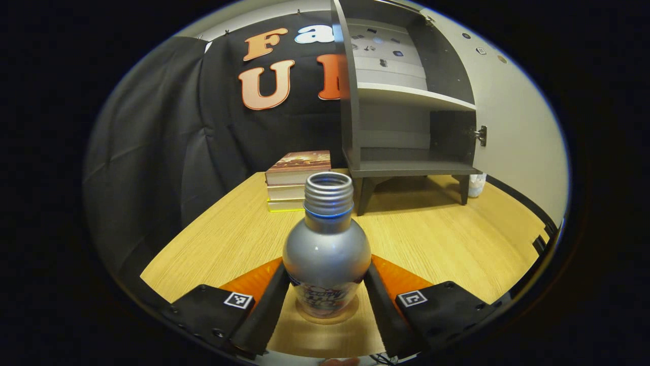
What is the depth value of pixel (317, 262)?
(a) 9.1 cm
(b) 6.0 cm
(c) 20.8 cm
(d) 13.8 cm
(a) 9.1 cm
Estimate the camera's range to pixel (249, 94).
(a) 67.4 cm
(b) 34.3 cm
(a) 67.4 cm
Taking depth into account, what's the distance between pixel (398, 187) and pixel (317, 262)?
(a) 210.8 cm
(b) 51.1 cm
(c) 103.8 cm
(b) 51.1 cm
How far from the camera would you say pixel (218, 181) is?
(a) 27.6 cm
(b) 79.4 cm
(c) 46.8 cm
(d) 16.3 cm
(b) 79.4 cm
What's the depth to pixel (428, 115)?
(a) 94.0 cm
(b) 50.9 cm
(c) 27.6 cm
(b) 50.9 cm
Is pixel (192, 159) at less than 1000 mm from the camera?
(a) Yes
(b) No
(a) Yes
